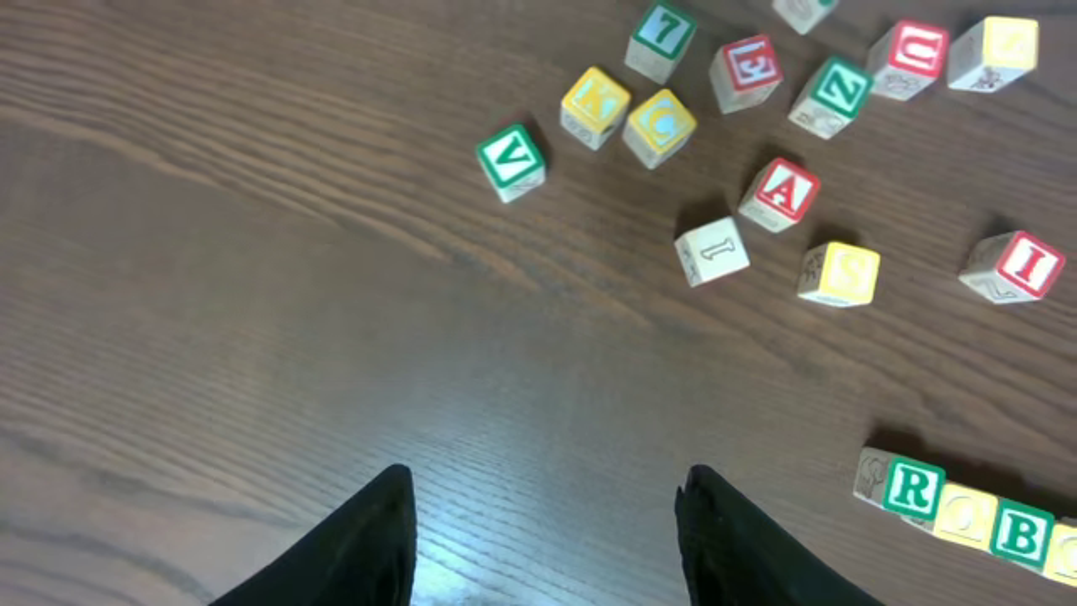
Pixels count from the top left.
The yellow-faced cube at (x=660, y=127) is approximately 0.037 meters in width.
